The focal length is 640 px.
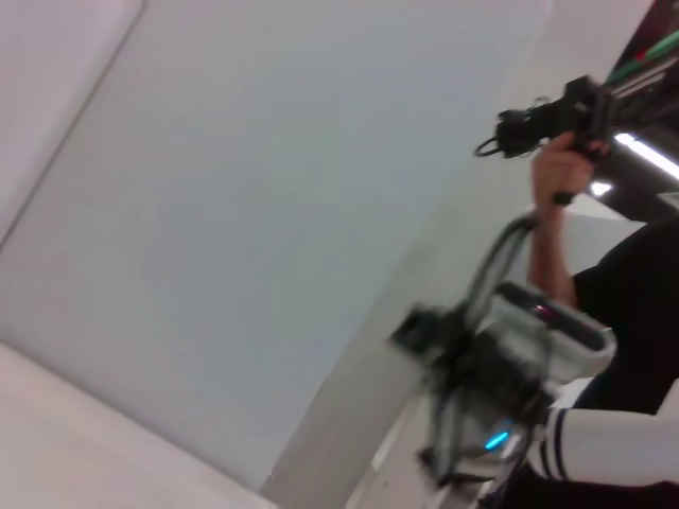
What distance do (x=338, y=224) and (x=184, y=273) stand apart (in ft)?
0.59

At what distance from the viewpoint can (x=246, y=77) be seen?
28.18 inches

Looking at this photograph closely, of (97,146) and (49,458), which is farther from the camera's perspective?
(97,146)

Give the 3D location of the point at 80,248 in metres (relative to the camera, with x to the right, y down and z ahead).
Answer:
(-0.278, -0.010, 0.718)

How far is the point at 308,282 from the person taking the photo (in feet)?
2.37

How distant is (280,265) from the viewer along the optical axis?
0.72 metres

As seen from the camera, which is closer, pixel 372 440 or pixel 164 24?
pixel 164 24

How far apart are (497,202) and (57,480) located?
104.0cm

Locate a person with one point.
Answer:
(610, 286)

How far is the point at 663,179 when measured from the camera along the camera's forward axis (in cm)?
449.4

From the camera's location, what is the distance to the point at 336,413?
1351 mm

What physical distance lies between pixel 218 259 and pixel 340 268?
13.7cm

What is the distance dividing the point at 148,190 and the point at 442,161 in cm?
32.8

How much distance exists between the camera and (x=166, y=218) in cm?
71.9

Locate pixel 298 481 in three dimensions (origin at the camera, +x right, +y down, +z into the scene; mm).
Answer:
(-70, 469, 1354)

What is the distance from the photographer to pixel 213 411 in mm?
728

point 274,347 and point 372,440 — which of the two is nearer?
point 274,347

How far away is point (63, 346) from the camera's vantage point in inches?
28.46
